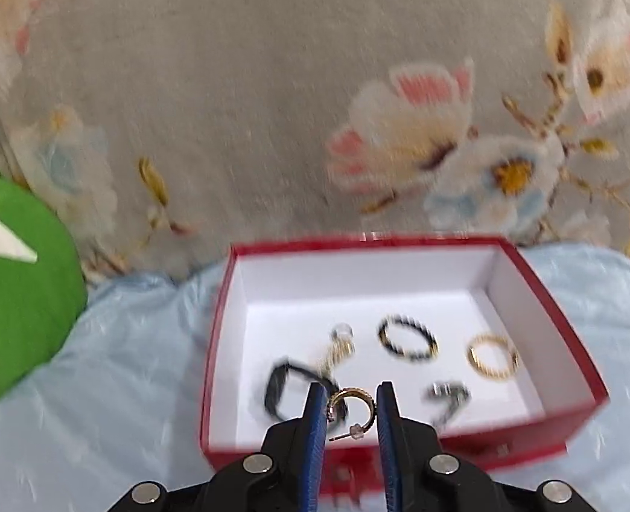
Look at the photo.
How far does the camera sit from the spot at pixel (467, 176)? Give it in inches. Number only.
18.4
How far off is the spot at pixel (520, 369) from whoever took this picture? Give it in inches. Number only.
13.8
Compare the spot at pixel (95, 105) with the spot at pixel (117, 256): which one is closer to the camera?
spot at pixel (95, 105)
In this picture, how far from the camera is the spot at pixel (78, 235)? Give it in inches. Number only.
18.5
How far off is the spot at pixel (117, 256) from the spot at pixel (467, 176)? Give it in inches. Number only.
20.0
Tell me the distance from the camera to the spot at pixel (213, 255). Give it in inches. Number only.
20.1
